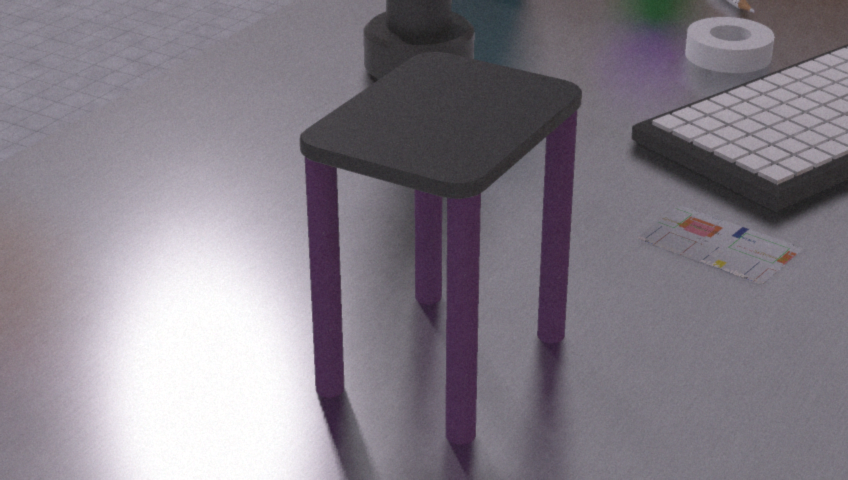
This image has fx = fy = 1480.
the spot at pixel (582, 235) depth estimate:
91.6cm.
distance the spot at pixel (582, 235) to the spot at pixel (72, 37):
253.8cm.
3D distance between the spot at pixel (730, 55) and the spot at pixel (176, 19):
239.1cm.
